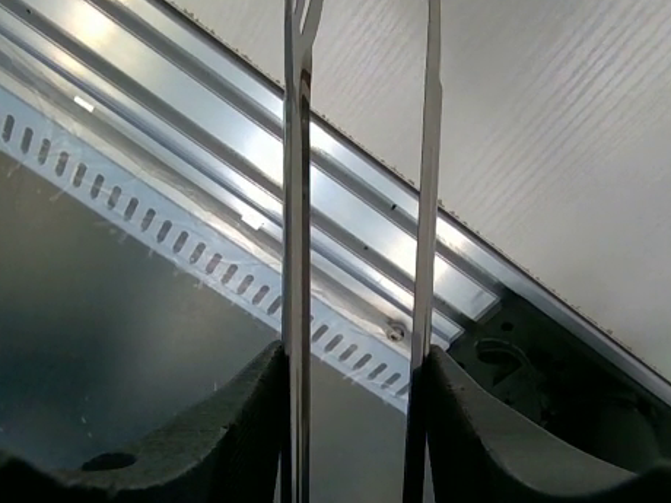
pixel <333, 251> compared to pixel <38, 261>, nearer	Pixel <333, 251>
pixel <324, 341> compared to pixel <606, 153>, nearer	Pixel <606, 153>
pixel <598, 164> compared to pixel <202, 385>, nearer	Pixel <598, 164>
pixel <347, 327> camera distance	0.34 metres
